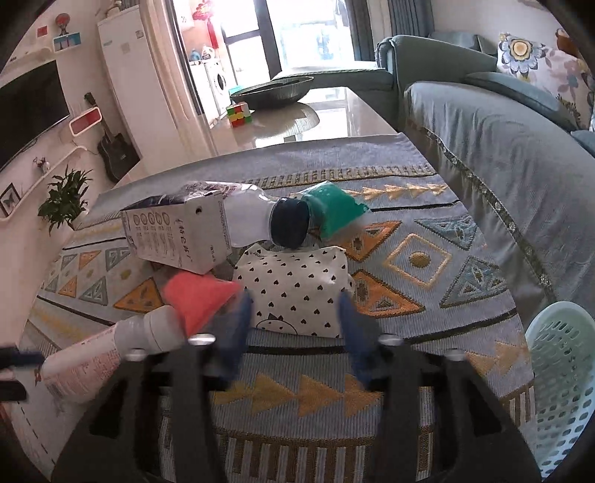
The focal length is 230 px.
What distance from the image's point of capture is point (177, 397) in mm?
47

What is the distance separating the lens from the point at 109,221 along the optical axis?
1.029ft

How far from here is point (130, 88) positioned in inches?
50.42

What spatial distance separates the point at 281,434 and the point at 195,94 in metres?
2.821

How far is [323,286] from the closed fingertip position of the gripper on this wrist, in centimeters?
2.0

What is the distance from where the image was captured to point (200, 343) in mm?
72

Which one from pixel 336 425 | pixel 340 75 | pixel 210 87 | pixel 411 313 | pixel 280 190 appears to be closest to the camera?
pixel 336 425

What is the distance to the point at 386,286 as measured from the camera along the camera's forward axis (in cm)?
15.2

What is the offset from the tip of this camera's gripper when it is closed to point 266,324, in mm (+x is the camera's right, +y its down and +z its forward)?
(-21, 18, 14)

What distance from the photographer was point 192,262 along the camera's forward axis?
0.154m

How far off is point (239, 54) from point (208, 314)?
3943mm

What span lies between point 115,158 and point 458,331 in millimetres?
2386

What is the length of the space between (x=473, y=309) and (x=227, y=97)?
3.778 metres

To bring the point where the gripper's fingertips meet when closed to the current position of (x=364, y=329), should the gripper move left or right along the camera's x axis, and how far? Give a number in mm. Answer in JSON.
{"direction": "right", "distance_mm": 25}

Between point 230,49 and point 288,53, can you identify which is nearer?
point 288,53

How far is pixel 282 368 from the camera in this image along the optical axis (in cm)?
12.5

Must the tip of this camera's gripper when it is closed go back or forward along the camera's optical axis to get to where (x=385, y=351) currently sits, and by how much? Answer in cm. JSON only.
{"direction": "back", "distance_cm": 6.0}

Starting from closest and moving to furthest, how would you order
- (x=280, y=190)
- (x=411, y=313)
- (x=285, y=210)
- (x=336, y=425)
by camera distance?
(x=336, y=425) < (x=411, y=313) < (x=285, y=210) < (x=280, y=190)

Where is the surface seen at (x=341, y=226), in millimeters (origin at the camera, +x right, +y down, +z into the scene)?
(36, -12, 185)

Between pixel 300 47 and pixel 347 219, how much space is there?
8.322ft

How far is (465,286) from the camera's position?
13.5 centimetres

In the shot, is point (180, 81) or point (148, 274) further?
point (180, 81)

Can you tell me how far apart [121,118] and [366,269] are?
7.908 feet

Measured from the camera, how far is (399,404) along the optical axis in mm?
46

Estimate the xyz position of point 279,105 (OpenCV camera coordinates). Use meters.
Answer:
(-0.051, -0.384, 0.567)

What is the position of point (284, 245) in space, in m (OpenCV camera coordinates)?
(-0.010, 0.003, 0.176)

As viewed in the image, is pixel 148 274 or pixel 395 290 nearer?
pixel 395 290
